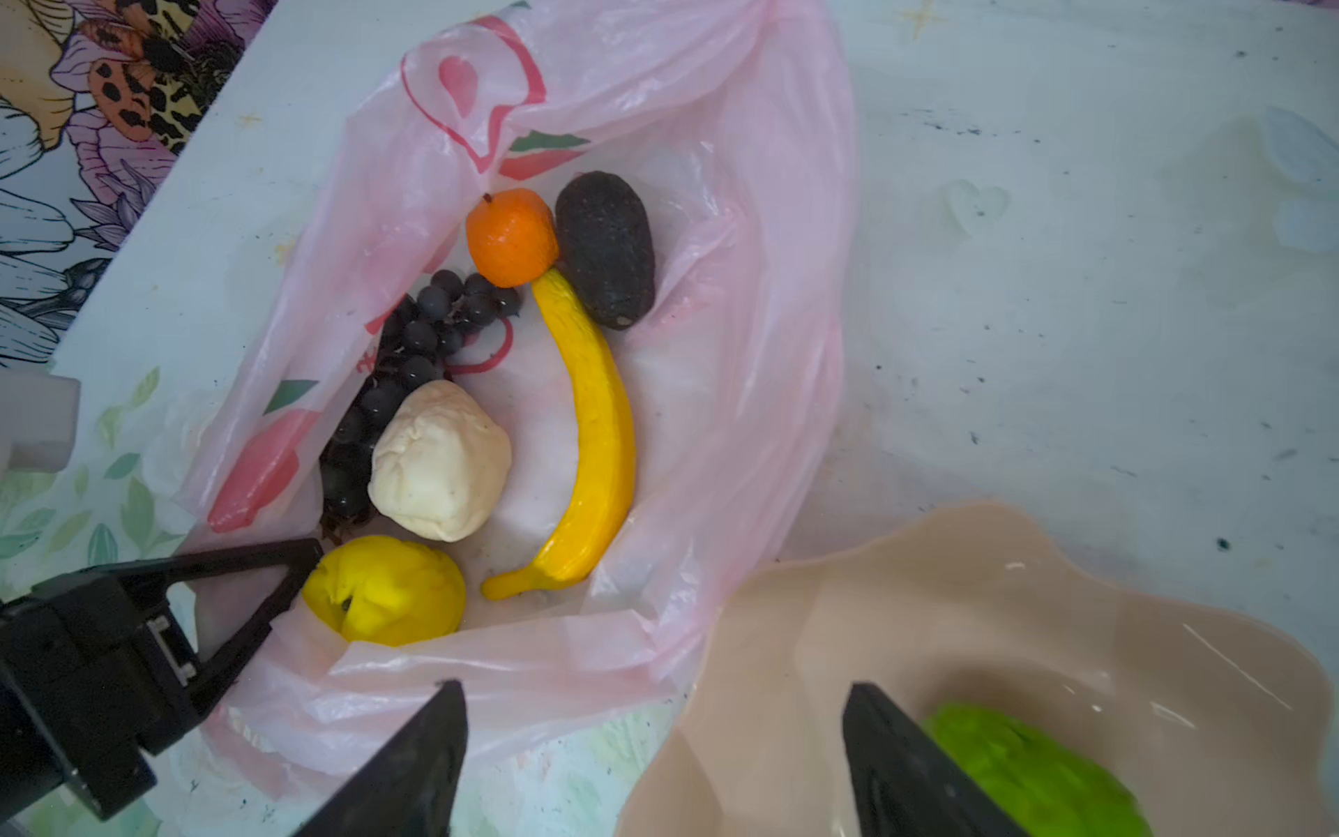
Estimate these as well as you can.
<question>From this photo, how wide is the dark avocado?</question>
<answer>5.2 centimeters</answer>
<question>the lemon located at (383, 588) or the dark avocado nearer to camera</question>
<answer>the lemon</answer>
